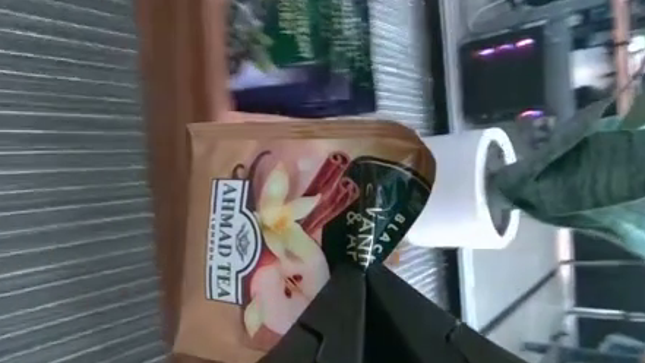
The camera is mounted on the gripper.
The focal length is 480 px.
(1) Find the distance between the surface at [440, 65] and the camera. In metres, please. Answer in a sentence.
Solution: The camera's distance to the surface at [440, 65] comes out to 0.454m.
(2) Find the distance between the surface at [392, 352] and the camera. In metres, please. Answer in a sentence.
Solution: The camera's distance to the surface at [392, 352] comes out to 0.075m.
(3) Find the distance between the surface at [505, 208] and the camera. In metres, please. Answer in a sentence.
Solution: The camera's distance to the surface at [505, 208] comes out to 0.385m.
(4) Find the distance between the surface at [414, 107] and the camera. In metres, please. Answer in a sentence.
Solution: The camera's distance to the surface at [414, 107] comes out to 0.431m.
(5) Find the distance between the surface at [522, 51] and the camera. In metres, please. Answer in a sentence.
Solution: The camera's distance to the surface at [522, 51] comes out to 2.370m.
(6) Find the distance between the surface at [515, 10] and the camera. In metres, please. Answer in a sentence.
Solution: The camera's distance to the surface at [515, 10] comes out to 2.743m.
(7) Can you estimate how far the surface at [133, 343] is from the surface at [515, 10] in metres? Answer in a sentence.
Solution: distance from the surface at [515, 10] to the surface at [133, 343] is roughly 2.992m
